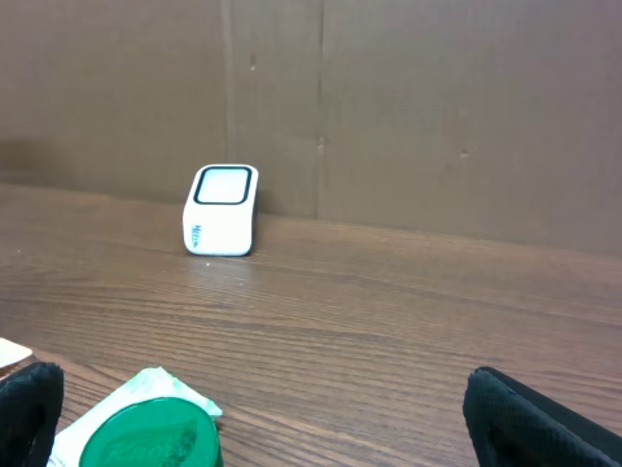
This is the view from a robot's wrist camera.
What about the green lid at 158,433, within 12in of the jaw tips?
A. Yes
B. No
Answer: A.
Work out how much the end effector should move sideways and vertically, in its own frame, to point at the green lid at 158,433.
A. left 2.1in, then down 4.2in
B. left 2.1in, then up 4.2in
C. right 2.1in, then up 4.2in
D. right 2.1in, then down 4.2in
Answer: A.
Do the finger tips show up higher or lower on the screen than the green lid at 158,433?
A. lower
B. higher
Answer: B.
